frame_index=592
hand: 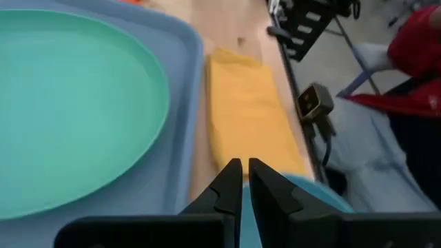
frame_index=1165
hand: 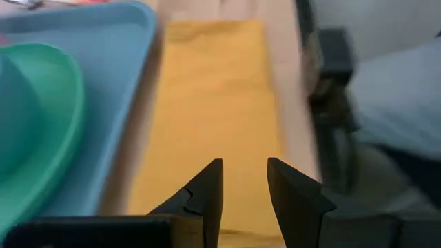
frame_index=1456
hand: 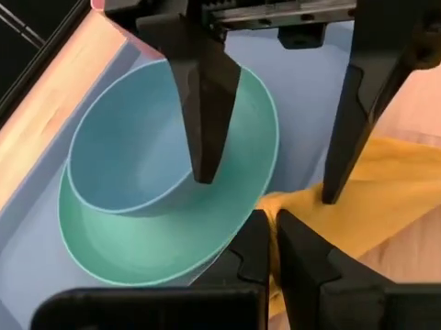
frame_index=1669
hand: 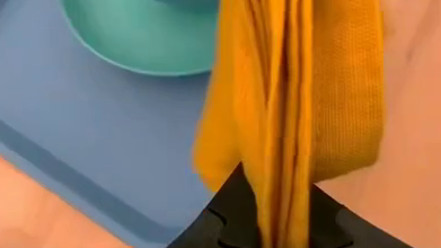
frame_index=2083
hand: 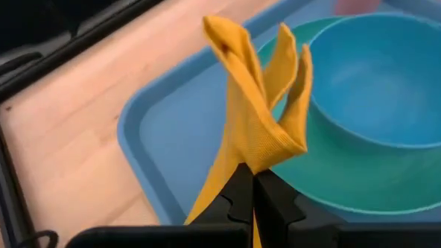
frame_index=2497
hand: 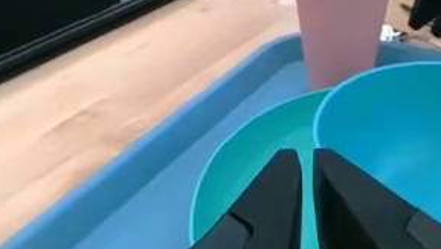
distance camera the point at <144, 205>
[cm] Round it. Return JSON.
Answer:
{"answer_cm": 34}
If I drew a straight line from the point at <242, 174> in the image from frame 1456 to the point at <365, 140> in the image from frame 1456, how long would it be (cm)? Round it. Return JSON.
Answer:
{"answer_cm": 18}
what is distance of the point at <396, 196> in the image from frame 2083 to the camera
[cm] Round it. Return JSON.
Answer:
{"answer_cm": 22}
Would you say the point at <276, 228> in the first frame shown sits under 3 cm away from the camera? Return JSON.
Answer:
{"answer": false}
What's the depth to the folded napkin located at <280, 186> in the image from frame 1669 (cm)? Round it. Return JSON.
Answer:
{"answer_cm": 7}
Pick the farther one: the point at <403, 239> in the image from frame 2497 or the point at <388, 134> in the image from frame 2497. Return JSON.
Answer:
{"answer": "point at <388, 134> in the image from frame 2497"}
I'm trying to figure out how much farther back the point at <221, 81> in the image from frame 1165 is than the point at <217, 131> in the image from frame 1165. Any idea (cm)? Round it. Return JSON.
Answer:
{"answer_cm": 3}
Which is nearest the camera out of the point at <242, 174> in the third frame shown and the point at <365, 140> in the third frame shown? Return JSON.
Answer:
{"answer": "point at <365, 140> in the third frame shown"}
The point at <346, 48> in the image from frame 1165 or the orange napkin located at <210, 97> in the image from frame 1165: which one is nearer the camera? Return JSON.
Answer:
{"answer": "point at <346, 48> in the image from frame 1165"}
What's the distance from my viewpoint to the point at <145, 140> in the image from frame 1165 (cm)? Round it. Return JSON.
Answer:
{"answer_cm": 22}
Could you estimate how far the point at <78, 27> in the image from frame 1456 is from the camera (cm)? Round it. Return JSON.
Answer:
{"answer_cm": 60}
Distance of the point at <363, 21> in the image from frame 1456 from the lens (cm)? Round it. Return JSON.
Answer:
{"answer_cm": 10}
